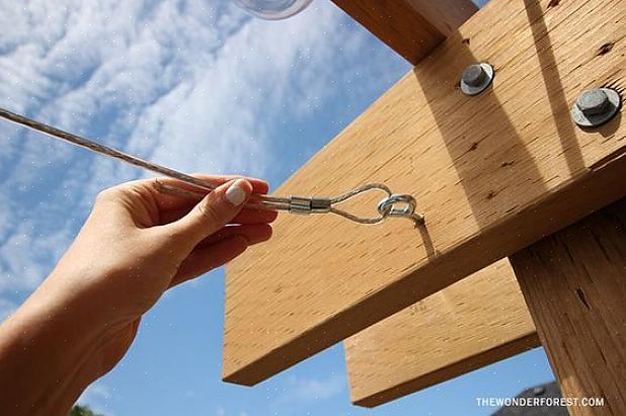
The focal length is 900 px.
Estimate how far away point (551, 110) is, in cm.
60.3
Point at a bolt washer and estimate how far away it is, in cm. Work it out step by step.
Location: (601, 116)
Edges: (575, 122), (621, 98)
Span in the image = sqrt((621 - 575)^2 + (122 - 98)^2) = 52 px
Actual span ≈ 3.3 cm
Distance = focal length * actual span / span in the image = 900 * 3.3 / 52 = 57.1 cm
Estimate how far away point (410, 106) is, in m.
0.714
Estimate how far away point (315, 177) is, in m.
0.810
